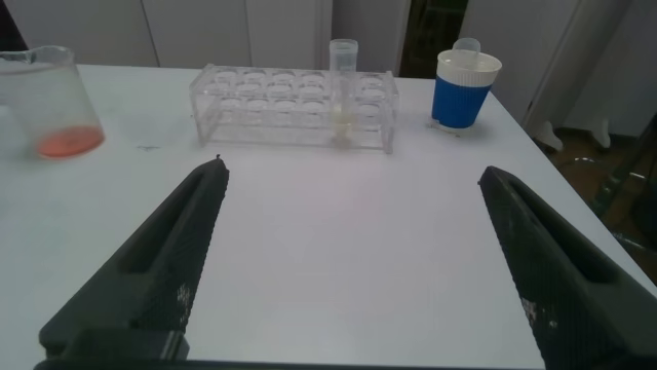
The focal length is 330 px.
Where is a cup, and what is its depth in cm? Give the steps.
Pixel: (468, 68)
Opposite edges: (436, 73), (485, 97)
Span in the image = sqrt((485 - 436)^2 + (97 - 73)^2) = 55 px
Actual span ≈ 6.9 cm
Distance = focal length * actual span / span in the image = 330 * 6.9 / 55 = 41.4 cm
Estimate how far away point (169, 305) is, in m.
0.082
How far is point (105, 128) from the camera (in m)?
0.441
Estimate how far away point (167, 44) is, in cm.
135.3
